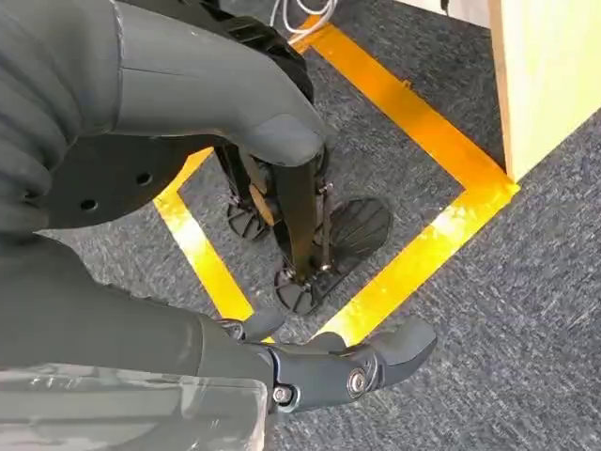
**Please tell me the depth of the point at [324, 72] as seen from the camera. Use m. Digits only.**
0.83

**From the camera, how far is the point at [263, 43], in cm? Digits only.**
32

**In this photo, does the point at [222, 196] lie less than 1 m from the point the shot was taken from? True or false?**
true

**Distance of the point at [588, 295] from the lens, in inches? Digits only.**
21

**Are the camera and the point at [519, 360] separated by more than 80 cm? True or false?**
false

